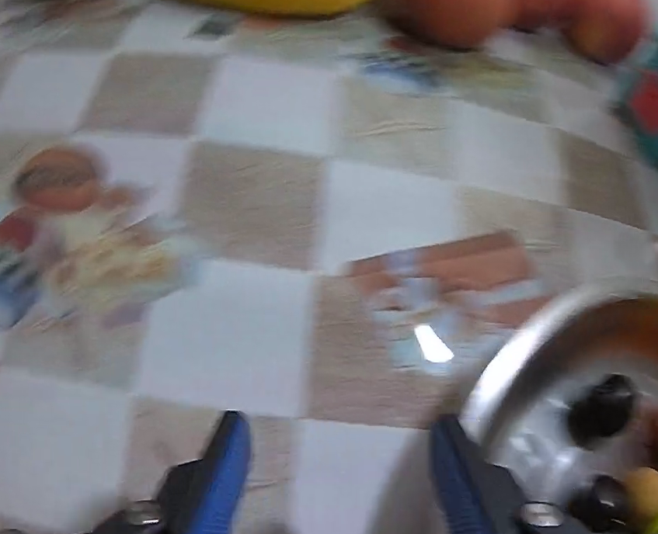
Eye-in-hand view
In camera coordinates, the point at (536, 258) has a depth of 22 centimeters.
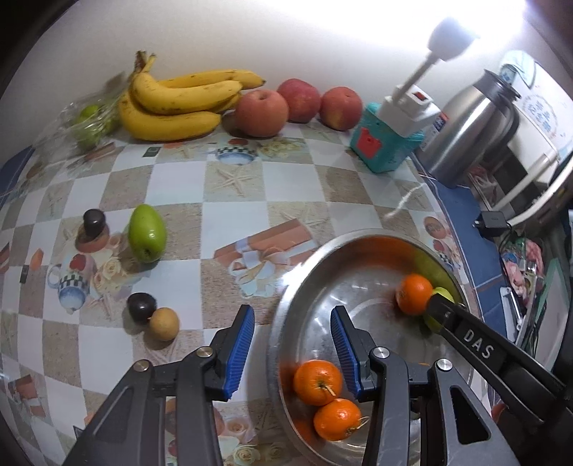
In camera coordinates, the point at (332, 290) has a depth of 20 centimeters.
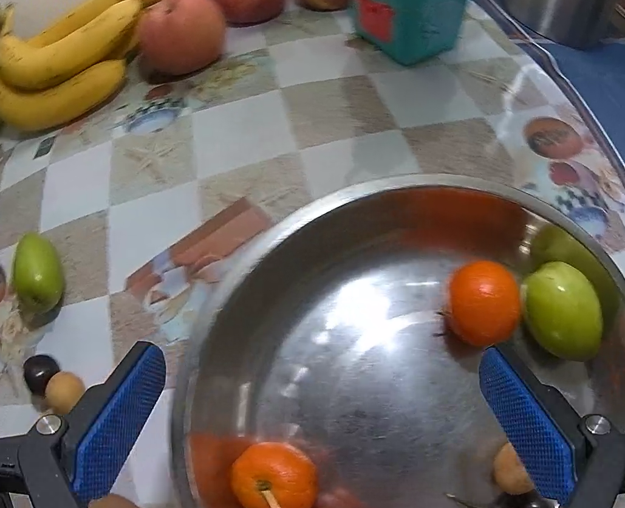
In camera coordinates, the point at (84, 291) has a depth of 20 centimeters.
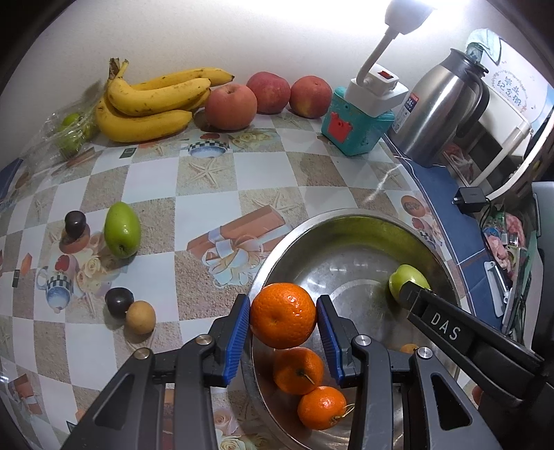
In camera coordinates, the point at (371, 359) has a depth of 6 centimeters.
